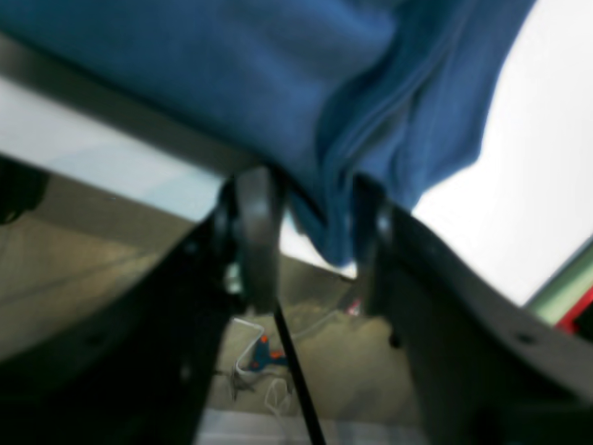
If I'm looking through this camera, how far away is the surface at [480, 213]? Roughly is fine. Say it as you would aloud.
=> fifteen centimetres
What is the depth value of the surface at [577, 194]? Roughly is fine. Say it as you would aloud.
=> sixteen centimetres
Kindly provide the distance between the surface at [577, 194] and the surface at [298, 125]. Roughly is fine. Say it as you would aloud.
=> fifteen centimetres
quick check: the surface at [243, 159] or the surface at [572, 128] closer to cam?
=> the surface at [243, 159]
